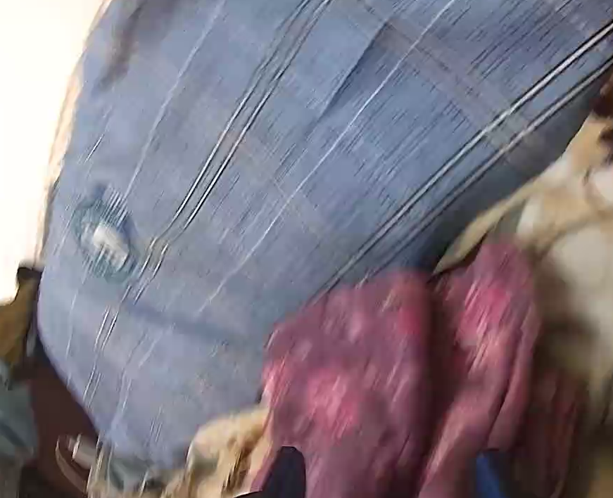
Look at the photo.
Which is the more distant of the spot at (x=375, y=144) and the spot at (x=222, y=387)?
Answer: the spot at (x=222, y=387)
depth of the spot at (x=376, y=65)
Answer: approx. 0.254 m
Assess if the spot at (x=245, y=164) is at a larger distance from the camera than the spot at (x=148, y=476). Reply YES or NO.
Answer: NO
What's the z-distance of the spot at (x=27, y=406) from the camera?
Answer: approx. 0.760 m
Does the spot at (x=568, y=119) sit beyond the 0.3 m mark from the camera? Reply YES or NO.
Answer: NO
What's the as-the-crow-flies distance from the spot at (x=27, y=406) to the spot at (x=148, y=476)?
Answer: approx. 0.375 m
